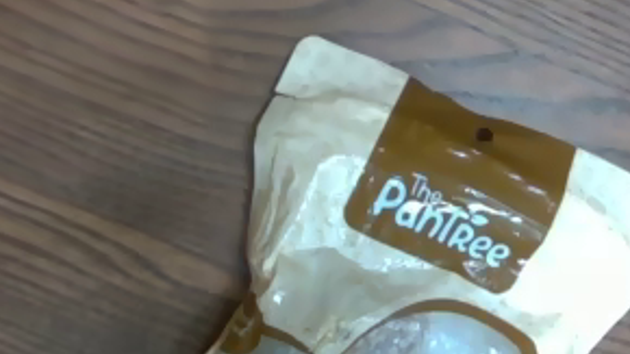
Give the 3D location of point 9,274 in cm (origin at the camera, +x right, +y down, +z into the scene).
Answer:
(-11.6, 3.8, 27.3)

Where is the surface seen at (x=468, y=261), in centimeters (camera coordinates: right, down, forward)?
(5.5, 3.0, 24.9)

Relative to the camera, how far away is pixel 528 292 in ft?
0.830

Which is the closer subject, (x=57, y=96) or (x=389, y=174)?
(x=389, y=174)

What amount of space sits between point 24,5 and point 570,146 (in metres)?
0.211

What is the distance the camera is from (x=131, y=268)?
274 mm

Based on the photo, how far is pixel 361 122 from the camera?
25.4 centimetres

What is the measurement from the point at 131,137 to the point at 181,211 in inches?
1.33

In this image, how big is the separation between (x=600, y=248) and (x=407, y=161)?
7.9cm

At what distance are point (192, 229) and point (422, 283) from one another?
9.2 cm

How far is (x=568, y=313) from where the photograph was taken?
0.255 m

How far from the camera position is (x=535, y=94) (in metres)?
0.281

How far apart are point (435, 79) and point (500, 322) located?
98mm

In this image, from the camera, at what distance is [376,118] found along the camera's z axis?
0.837 ft

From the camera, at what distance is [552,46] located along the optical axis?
0.281m

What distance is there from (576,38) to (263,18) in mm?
124

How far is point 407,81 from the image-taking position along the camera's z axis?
0.888 ft

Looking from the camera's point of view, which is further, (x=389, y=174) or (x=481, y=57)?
(x=481, y=57)

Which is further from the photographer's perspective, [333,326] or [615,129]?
[615,129]

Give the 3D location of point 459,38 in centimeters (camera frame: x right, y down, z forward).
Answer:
(5.7, -5.4, 28.0)

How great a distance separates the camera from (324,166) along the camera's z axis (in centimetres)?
24.8
